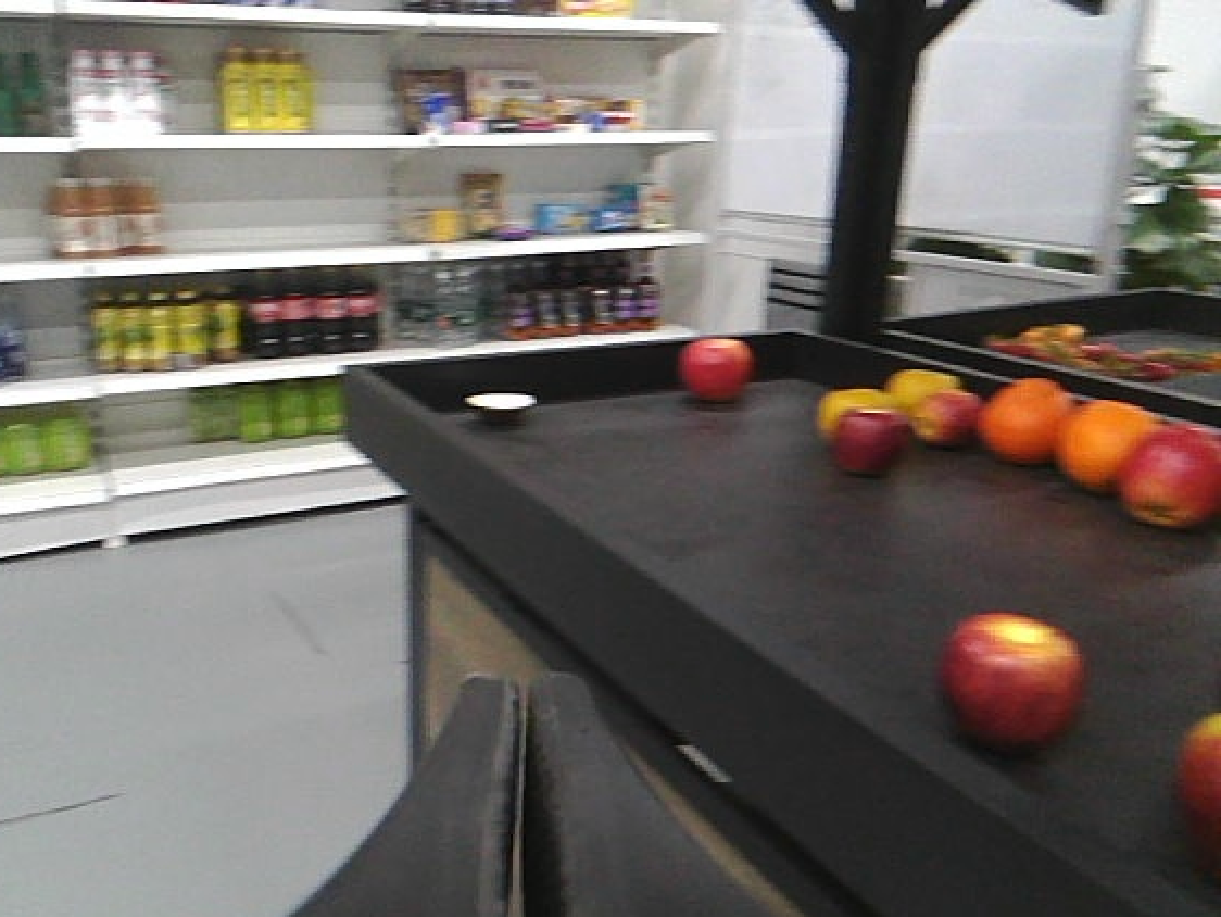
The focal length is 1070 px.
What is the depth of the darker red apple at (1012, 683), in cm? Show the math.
Physical span ≈ 8.0 cm
Edge pixels: (1012, 613), (1012, 750)
Span in the image = 750 - 613 = 137 px
Distance = focal length × physical span / span in the image = 1070 × 8.0 / 137 = 62.5 cm
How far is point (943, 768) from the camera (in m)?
0.510
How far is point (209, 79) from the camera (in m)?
2.975
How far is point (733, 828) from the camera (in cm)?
76.6
